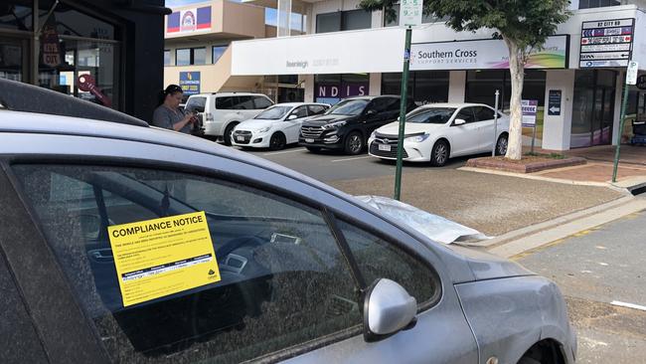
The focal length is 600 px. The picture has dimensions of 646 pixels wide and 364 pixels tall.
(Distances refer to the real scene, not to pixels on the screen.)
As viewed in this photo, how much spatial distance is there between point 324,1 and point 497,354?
90.1ft

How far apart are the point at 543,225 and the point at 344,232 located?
7.56 m

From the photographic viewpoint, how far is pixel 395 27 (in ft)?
71.1

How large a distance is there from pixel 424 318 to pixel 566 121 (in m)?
19.2

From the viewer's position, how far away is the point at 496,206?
10094 millimetres

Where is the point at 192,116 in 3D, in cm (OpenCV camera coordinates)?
(-151, -75, 691)

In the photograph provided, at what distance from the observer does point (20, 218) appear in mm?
1318

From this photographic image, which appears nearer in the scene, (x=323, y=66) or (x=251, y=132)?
(x=251, y=132)

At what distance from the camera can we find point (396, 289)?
188 centimetres

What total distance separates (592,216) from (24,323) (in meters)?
9.97

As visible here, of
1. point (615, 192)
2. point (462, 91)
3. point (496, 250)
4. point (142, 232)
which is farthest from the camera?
point (462, 91)

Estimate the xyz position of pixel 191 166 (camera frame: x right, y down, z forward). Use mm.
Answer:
(-355, -42, 1615)

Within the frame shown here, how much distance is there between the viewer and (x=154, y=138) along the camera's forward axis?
1627 mm

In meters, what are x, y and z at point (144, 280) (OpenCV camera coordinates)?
(-0.46, 0.25, 1.54)

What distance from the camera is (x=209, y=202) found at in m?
1.75

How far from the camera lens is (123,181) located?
1577 millimetres

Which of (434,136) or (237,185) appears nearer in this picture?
(237,185)

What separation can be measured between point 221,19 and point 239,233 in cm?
3213

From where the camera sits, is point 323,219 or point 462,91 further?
point 462,91

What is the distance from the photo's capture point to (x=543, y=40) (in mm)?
14719

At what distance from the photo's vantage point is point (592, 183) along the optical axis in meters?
13.0

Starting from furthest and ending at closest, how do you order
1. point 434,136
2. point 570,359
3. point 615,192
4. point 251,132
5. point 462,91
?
point 462,91
point 251,132
point 434,136
point 615,192
point 570,359

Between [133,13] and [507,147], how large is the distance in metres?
11.7
